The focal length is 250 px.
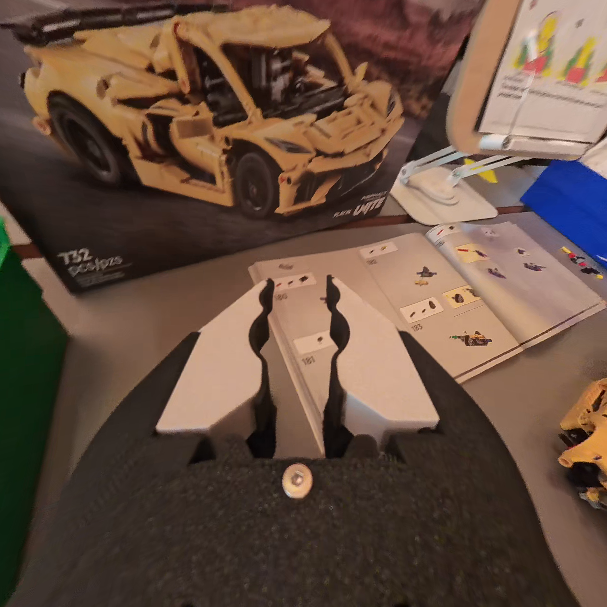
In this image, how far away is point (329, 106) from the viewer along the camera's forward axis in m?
0.216

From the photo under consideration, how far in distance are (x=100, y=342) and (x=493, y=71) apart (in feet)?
1.488

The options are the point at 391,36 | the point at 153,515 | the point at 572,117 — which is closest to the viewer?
the point at 153,515

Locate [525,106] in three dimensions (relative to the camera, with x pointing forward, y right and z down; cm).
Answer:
(29.9, 26.1, -23.1)

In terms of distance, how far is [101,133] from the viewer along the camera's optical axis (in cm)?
15.0

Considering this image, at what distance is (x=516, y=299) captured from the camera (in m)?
0.317

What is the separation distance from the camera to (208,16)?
14.0 centimetres

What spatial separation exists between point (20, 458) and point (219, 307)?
0.151m

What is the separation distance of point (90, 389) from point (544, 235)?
723 millimetres

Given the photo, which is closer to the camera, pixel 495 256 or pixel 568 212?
pixel 495 256

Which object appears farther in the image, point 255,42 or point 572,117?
point 572,117

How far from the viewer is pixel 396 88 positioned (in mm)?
240

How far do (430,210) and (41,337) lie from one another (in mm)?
508

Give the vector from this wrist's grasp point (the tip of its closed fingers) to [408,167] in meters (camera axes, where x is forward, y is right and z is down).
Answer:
(0.293, 0.184, -0.224)

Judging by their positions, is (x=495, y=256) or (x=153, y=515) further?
(x=495, y=256)

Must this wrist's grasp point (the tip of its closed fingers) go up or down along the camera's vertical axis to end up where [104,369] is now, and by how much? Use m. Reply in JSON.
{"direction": "down", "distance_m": 0.064}

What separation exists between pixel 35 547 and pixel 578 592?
0.348 metres

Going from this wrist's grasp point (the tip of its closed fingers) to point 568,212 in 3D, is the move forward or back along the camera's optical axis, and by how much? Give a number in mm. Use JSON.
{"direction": "forward", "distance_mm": 344}

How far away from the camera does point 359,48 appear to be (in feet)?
0.639

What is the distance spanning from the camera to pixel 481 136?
0.302 metres

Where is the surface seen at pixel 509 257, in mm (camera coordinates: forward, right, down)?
(410, 331, -73)

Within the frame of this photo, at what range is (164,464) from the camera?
5.6 cm

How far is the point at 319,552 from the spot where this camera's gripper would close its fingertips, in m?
0.124

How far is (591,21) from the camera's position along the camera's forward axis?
0.914 ft

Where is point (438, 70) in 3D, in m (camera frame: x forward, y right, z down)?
(0.252, 0.133, -0.231)

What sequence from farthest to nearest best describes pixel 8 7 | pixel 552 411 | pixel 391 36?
pixel 552 411 > pixel 391 36 > pixel 8 7

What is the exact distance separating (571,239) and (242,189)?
647mm
